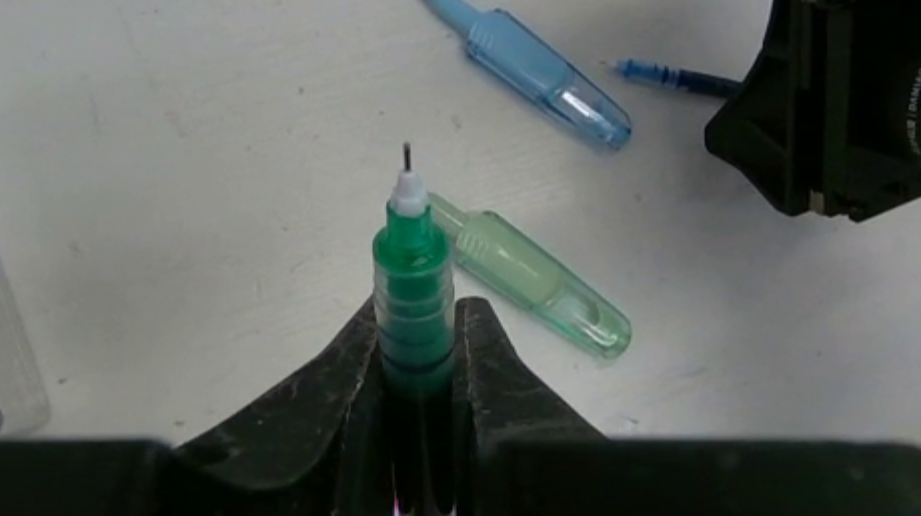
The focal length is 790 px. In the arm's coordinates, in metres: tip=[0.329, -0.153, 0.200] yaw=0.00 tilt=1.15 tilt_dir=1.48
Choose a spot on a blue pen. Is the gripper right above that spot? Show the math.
Blue pen: pixel (503, 47)
Where the gripper would land: (360, 376)
Error right in the picture ≈ 0.056 m
Error up in the picture ≈ 0.143 m
Picture right, in the arm's axes = (cos(yaw), sin(yaw)) = (cos(0.00), sin(0.00)) = (1.000, 0.000)
Picture up, in the arm's axes = (-sin(yaw), cos(yaw)) = (0.000, 1.000)
Move = error right × picture right + error up × picture up = 0.056 × (1.000, 0.000) + 0.143 × (0.000, 1.000) = (0.056, 0.143) m
New position = tip + move = (0.329, -0.153) + (0.056, 0.143) = (0.385, -0.010) m
Length of the move = √(0.056² + 0.143²) = 0.154 m
Lined up (within 0.02 m)? 0.154 ≥ 0.02, so no
